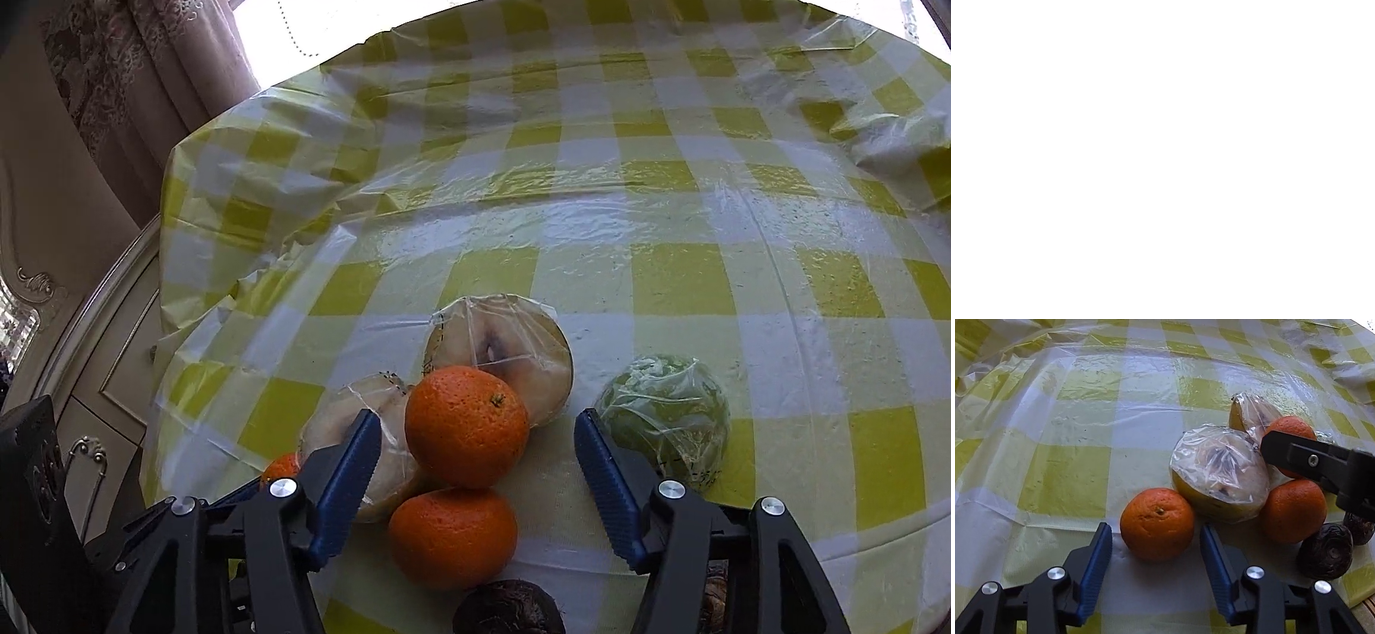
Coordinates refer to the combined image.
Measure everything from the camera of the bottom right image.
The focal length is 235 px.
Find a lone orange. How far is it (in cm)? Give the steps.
Location: (1157, 523)
Opposite edges: (1119, 524), (1194, 524)
Apparent size = 1194 - 1119 = 75 px
Physical size ≈ 3.6 cm
Depth = focal length * physical size / apparent size = 235 * 3.6 / 75 = 11.3 cm
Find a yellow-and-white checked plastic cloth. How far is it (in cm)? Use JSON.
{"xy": [1066, 448], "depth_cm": 15.9}
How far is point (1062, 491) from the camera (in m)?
0.14
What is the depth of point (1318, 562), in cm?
11.3
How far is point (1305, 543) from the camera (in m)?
0.12
